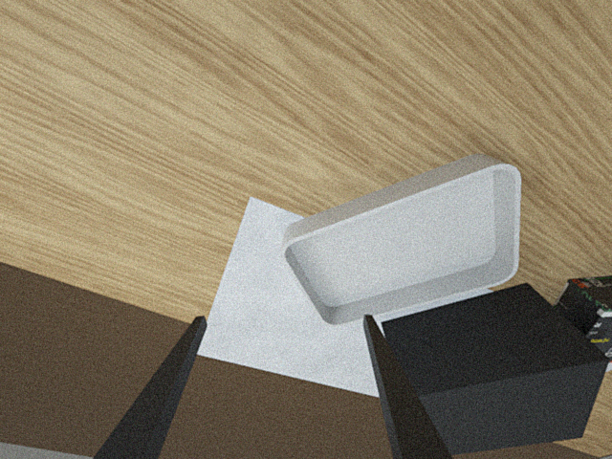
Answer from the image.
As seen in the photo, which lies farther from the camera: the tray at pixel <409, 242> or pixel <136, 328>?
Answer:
pixel <136, 328>
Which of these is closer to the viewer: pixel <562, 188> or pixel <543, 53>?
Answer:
pixel <543, 53>
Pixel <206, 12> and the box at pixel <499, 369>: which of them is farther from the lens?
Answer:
the box at pixel <499, 369>
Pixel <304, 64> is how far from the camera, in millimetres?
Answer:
~172 millimetres
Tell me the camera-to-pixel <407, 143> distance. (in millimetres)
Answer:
~200 millimetres
